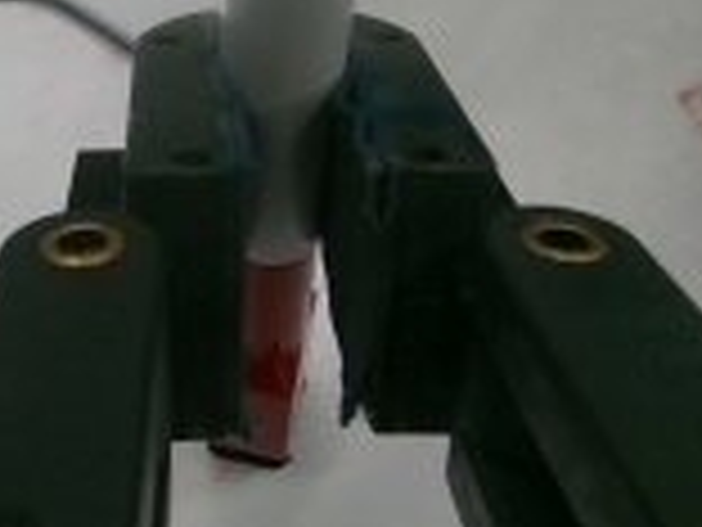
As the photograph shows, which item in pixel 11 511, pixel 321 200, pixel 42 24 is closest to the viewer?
pixel 11 511

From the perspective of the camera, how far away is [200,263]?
0.08 metres

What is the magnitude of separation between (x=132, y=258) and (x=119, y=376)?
14 millimetres

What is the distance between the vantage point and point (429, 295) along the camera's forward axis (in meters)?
0.08

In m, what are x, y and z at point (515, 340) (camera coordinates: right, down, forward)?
(0.011, 0.005, 0.070)

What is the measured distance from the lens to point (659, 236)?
0.17 m

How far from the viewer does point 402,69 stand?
0.10 meters

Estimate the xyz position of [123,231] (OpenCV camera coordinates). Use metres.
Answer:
(-0.018, -0.002, 0.074)

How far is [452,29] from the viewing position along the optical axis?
19.1cm

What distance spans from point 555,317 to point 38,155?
11.0 centimetres

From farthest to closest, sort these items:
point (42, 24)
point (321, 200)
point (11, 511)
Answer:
point (42, 24) > point (321, 200) > point (11, 511)

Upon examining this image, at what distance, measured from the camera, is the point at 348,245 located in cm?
9.0

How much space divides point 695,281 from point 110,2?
0.11m

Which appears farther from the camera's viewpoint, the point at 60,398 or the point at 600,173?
the point at 600,173

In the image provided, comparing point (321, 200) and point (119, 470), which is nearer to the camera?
point (119, 470)

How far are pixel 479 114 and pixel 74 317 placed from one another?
126 millimetres

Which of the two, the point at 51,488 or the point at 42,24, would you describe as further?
the point at 42,24

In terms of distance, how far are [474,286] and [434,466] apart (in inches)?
2.64

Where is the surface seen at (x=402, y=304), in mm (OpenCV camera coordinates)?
(4, 3, 82)

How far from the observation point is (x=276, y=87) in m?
0.09

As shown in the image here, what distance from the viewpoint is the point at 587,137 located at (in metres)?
0.18

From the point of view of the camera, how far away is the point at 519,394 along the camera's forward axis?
7.0 centimetres
